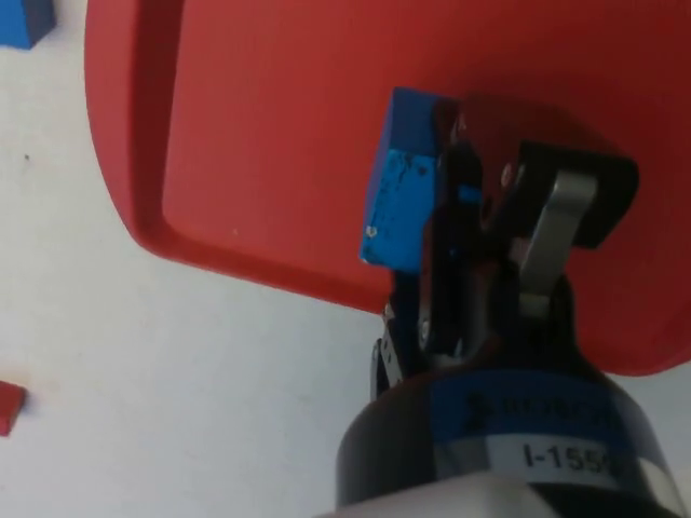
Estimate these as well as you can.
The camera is 0.32 meters above the table.
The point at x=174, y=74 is 0.00 meters above the table.
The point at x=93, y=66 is 0.03 meters above the table.
